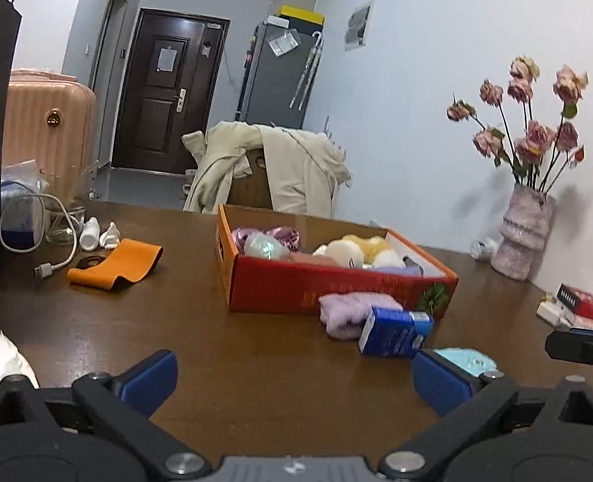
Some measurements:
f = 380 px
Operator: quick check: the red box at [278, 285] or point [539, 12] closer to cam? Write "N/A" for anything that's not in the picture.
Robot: the red box at [278, 285]
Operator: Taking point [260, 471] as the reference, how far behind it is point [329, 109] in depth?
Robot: about 256.6 centimetres
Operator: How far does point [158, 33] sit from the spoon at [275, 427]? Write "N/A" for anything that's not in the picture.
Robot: N/A
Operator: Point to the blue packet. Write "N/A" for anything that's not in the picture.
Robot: [393, 330]
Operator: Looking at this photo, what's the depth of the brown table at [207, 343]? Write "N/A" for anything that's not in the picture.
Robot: about 36.3 centimetres
